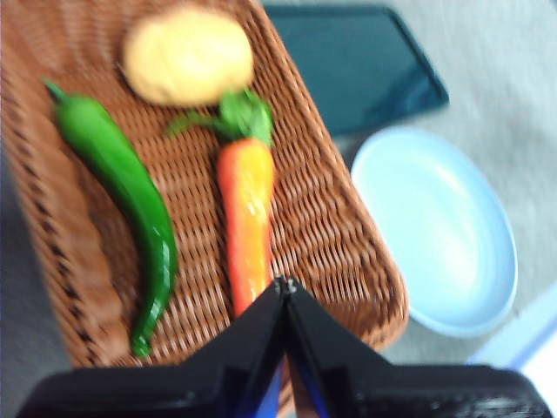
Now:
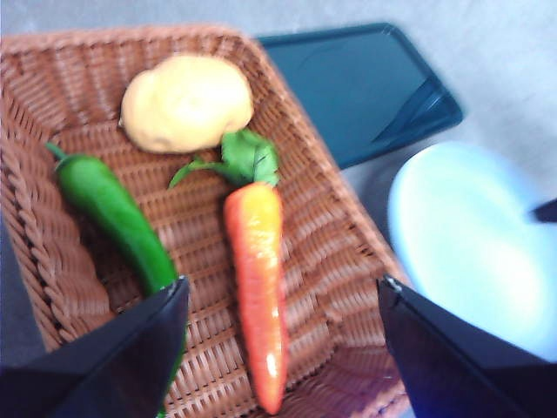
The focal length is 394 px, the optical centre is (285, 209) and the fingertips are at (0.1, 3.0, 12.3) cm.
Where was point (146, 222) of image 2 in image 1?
[144, 168]
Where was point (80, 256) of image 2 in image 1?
[75, 194]
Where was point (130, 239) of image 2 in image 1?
[128, 182]
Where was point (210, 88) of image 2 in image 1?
[215, 43]
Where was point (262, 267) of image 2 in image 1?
[252, 221]
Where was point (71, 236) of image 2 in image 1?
[68, 173]
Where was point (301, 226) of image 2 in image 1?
[291, 188]
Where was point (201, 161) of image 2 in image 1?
[199, 115]
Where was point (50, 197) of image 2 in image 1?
[49, 134]
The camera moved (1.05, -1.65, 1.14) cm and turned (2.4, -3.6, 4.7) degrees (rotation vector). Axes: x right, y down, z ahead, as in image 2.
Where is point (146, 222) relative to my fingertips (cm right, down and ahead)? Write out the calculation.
In image 1: (144, 168)
Lens distortion: small
Corrected for the turn = (144, 168) rotated by (-2.4, 3.6, -4.7) degrees = (170, 196)
Parallax in y = 196 - 222 = -26 px
Pixels from centre = 196 - 209 = -13 px
Depth = (focal length * move down - pixels from centre * move ahead) / parallax = (394 * (-1.65) - (-13) * 1.14) / (-26) = (-650.1 - (-14.82)) / (-26) = -635.28 / (-26) = 24.4 cm
Right of the camera = (x - centre x) * depth / focal length = (146 - 285) * 24.4 / 394 = -8.6 cm
Down from the camera = (y - centre y) * depth / focal length = (222 - 209) * 24.4 / 394 = 0.8 cm
Offset = (right, down, depth) - fingertips = (-8.6, 0.8, 24.4) - (0.1, 3.0, 12.3) = (-8.7, -2.2, 12.1) cm
Would closing now pinch that exact spot? no
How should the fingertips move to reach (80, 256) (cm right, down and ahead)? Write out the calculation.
In image 1: (75, 194)
Lens distortion: small
Corrected for the turn = (75, 194) rotated by (-2.4, 3.6, -4.7) degrees = (106, 226)
Parallax in y = 226 - 256 = -30 px
Pixels from centre = 226 - 209 = 17 px
Depth = (focal length * move down - pixels from centre * move ahead) / parallax = (394 * (-1.65) - 17 * 1.14) / (-30) = (-650.1 - 19.38) / (-30) = -669.48 / (-30) = 22.3 cm
Right of the camera = (x - centre x) * depth / focal length = (80 - 285) * 22.3 / 394 = -11.6 cm
Down from the camera = (y - centre y) * depth / focal length = (256 - 209) * 22.3 / 394 = 2.7 cm
Offset = (right, down, depth) - fingertips = (-11.6, 2.7, 22.3) - (0.1, 3.0, 12.3) = (-11.7, -0.3, 10.0) cm
Would closing now pinch that exact spot? no
